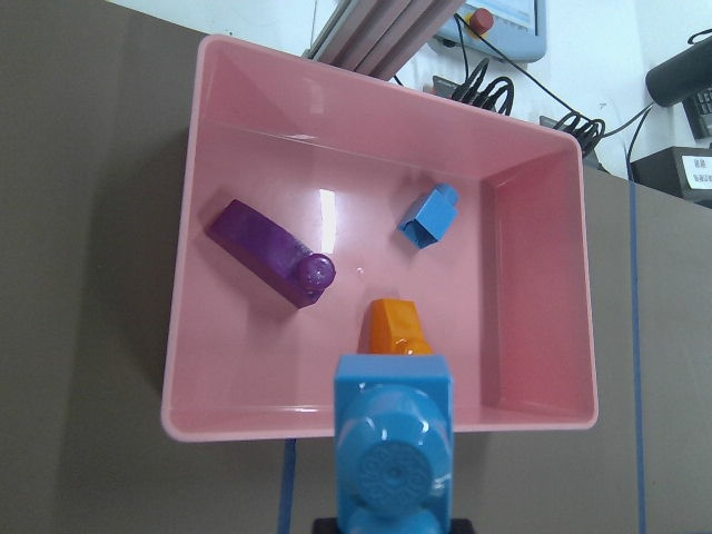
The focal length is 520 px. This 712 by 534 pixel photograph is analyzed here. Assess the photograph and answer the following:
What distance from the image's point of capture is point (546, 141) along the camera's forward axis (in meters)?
0.426

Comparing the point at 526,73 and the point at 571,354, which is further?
the point at 526,73

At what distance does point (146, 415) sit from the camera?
13.49 inches

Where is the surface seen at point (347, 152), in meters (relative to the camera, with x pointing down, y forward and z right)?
(-0.103, 0.454, -0.008)

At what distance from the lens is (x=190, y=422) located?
0.309m

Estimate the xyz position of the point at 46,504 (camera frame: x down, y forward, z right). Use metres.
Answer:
(0.141, 0.308, -0.186)

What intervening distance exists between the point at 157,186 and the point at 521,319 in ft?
1.053

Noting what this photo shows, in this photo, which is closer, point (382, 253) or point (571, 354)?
point (571, 354)

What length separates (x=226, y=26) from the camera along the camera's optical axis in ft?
1.855

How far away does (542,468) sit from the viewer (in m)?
0.474

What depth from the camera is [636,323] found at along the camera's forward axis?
22.77 inches

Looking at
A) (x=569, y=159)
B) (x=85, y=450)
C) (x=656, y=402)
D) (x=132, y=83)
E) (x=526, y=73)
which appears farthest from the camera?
(x=526, y=73)

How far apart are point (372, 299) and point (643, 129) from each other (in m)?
0.689

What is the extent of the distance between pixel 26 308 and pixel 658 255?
2.122 ft

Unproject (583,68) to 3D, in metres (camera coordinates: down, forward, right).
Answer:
(-0.326, 0.836, 0.367)

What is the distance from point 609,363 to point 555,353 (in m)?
0.161

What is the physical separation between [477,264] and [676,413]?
303mm

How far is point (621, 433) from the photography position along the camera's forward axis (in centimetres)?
52.9

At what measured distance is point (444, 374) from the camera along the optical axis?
14.1 cm

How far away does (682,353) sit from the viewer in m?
0.602

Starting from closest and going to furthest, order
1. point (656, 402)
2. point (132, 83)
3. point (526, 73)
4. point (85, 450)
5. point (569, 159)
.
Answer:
point (85, 450)
point (132, 83)
point (569, 159)
point (656, 402)
point (526, 73)

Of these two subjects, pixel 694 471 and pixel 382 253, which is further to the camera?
pixel 694 471

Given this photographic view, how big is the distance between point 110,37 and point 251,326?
0.245 metres
